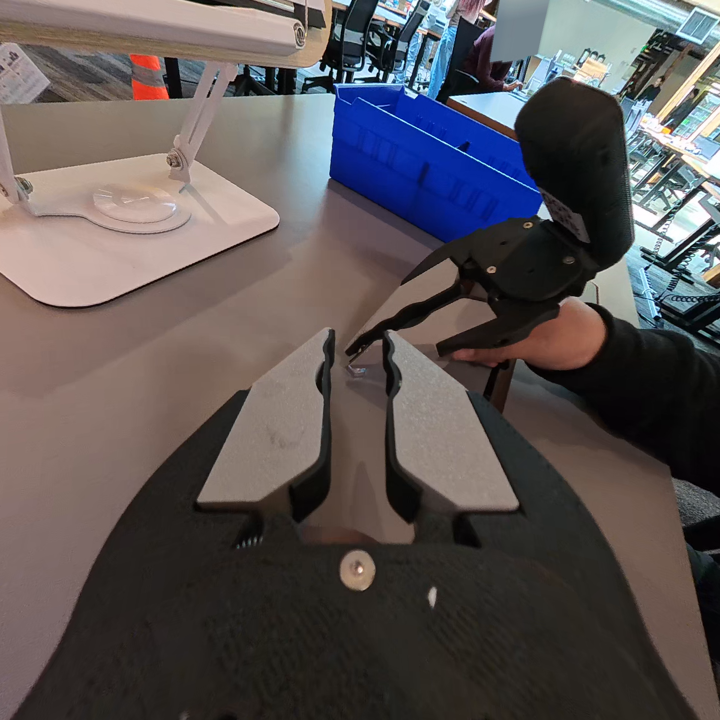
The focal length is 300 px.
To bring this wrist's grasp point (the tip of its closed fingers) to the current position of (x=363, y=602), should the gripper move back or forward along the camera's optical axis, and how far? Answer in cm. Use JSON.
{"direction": "back", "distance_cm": 10.6}

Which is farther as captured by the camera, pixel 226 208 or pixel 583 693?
pixel 226 208

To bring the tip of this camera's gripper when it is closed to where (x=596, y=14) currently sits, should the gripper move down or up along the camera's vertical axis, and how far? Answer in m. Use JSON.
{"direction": "up", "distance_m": 5.189}

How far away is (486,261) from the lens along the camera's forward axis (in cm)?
20.1

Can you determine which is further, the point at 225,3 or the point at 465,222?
the point at 465,222

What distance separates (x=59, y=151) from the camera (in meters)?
0.301

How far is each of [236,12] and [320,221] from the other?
0.625 ft

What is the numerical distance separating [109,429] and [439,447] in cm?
18.4

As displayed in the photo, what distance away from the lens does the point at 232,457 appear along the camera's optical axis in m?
0.073

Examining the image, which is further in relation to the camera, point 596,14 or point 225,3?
point 596,14

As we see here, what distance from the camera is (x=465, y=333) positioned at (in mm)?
187

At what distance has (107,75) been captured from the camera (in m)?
2.220

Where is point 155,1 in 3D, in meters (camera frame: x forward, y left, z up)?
(0.143, 0.097, 0.170)

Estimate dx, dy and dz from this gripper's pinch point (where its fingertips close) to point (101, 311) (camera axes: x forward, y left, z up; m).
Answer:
(0.057, 0.179, 0.019)

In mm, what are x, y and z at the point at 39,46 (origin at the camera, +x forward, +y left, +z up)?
(2210, 2347, 2295)

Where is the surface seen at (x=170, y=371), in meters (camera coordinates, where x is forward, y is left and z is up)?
(0.197, 0.124, -0.007)

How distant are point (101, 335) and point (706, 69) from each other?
7920 mm

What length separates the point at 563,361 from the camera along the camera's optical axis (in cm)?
24.5

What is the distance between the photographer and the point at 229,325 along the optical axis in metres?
0.232

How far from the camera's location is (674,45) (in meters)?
4.458

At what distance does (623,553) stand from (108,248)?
44.3cm

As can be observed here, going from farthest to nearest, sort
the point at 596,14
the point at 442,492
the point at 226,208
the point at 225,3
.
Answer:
the point at 596,14 > the point at 226,208 > the point at 225,3 > the point at 442,492

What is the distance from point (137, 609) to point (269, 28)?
0.293 metres

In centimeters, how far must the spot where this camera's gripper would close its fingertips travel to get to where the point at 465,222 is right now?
31.5

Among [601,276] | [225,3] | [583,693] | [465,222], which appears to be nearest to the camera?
[583,693]

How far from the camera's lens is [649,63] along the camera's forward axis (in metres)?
4.658

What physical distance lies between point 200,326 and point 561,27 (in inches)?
297.05
